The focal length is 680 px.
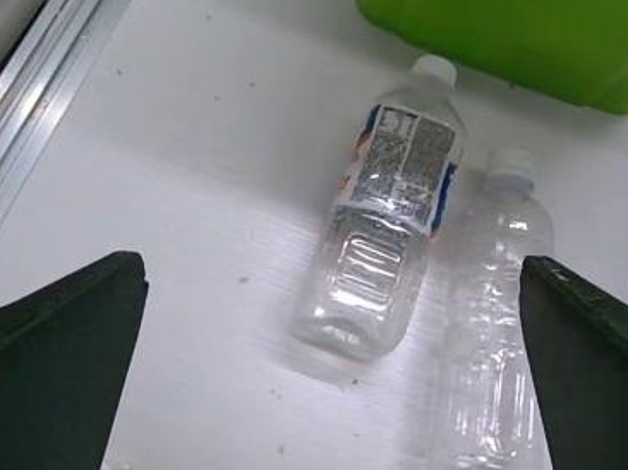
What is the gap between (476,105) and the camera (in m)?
0.477

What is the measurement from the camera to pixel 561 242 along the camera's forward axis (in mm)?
452

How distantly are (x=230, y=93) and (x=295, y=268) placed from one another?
13.2cm

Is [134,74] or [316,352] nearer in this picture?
[316,352]

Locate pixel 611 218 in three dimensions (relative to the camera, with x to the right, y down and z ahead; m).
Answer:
(0.208, -0.011, 0.459)

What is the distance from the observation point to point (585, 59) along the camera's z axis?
0.430 m

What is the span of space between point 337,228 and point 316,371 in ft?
0.299

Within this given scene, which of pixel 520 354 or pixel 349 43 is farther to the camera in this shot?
pixel 349 43

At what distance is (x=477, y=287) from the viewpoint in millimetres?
417

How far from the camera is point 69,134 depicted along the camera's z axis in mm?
450

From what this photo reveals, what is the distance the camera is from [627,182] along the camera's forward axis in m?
0.468

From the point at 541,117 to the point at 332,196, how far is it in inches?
6.59

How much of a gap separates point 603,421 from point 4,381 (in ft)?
0.281

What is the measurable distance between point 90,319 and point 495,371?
0.341 meters

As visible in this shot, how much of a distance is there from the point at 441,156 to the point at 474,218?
0.057 m

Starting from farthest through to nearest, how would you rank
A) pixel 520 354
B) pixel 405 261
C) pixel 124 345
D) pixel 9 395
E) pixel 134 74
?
pixel 134 74, pixel 520 354, pixel 405 261, pixel 124 345, pixel 9 395

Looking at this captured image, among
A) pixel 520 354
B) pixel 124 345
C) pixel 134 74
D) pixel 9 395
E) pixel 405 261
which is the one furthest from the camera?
pixel 134 74

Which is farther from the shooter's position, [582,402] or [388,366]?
[388,366]

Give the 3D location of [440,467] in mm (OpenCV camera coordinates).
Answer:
(75, 138, 404)

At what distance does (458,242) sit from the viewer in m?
0.438

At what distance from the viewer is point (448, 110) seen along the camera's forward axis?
410 mm

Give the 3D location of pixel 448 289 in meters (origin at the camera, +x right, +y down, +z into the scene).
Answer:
(0.087, 0.035, 0.434)

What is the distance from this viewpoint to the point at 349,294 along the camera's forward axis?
371 mm
